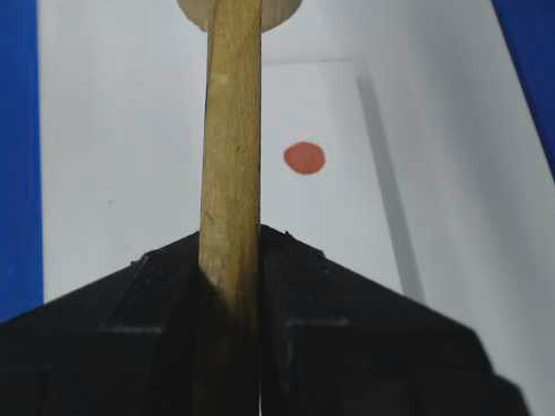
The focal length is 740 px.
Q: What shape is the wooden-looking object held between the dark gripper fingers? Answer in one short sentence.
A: It is long and narrow, like a stick or rod.
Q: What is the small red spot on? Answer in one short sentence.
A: The red spot is on a pale, flat surface.
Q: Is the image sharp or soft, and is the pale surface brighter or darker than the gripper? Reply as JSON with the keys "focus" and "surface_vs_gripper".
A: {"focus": "soft", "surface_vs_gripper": "brighter"}
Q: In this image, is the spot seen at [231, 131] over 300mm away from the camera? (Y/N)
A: N.
